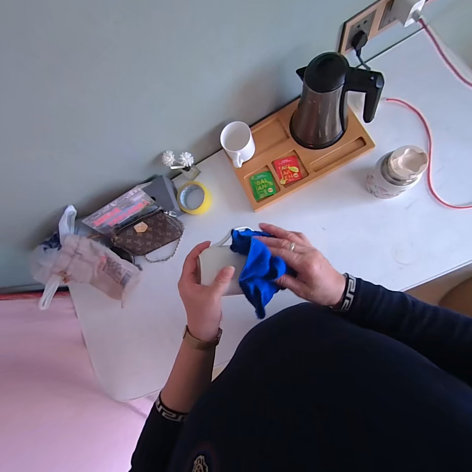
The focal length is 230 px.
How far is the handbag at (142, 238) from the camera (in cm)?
69.3
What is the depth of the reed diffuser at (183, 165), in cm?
67.0
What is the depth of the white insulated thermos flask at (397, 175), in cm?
54.0
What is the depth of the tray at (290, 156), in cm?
65.1
